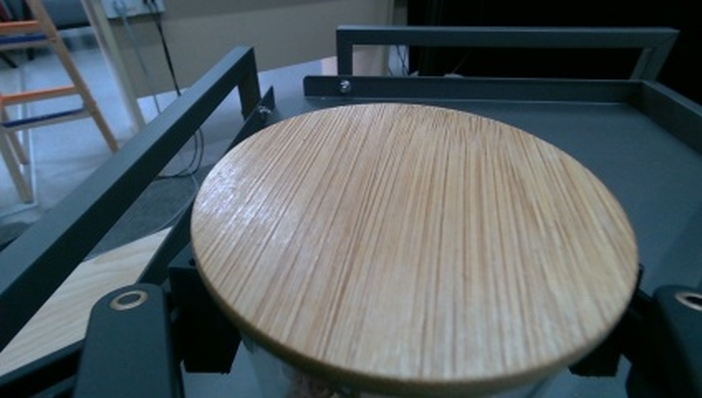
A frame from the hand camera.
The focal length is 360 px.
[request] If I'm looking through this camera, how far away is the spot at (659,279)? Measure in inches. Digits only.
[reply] 5.9
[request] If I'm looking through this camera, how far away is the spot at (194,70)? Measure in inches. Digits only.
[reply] 59.2
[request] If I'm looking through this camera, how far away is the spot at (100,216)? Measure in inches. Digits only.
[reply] 4.1
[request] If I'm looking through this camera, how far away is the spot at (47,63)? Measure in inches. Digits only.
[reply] 105.2
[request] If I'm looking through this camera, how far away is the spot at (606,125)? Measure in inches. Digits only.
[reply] 10.4
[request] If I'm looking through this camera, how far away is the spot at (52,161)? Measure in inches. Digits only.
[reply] 66.8
